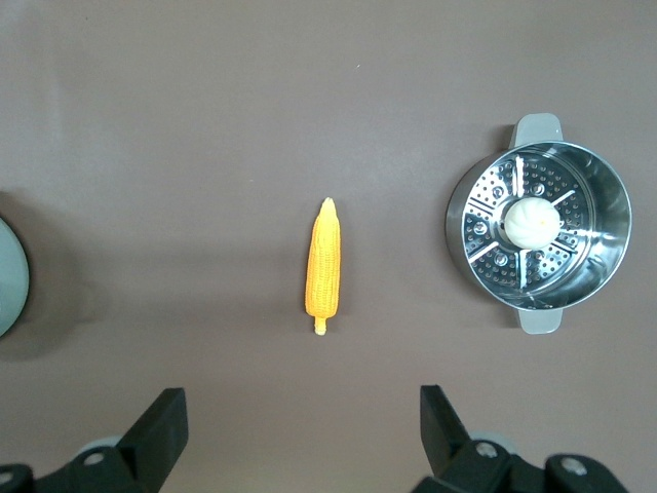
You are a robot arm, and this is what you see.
**Edge to edge, how wide is the corn at x=322, y=281? Give it in inches. Round it. Spell it out.**
Two inches.

**Sanity check: how long is the corn at x=322, y=281 really? Give it in inches. Round it. Spell it out.**
Eight inches.

**depth from camera for the corn at x=322, y=281
Give it in inches. Round it. Spell it out.**
Twenty-three inches.

